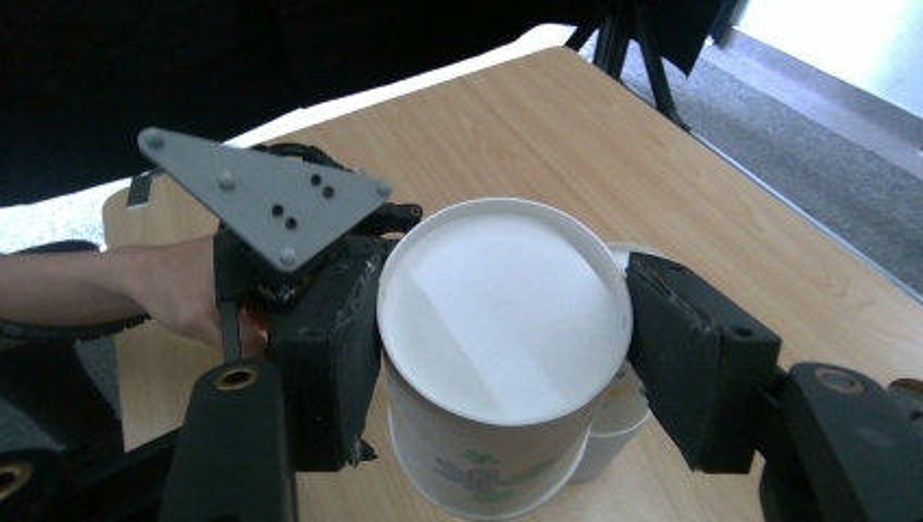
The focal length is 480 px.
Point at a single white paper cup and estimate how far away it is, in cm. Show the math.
Pixel: (501, 327)
Endpoints: (389, 370), (627, 344)
Apparent size = √((627 - 389)² + (370 - 344)²) = 239 px
Actual size ≈ 4.4 cm
Distance from the camera = focal length · actual size / apparent size = 480 · 4.4 / 239 = 8.8 cm
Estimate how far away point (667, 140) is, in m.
0.52
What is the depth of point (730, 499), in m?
0.31
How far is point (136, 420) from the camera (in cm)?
35.1
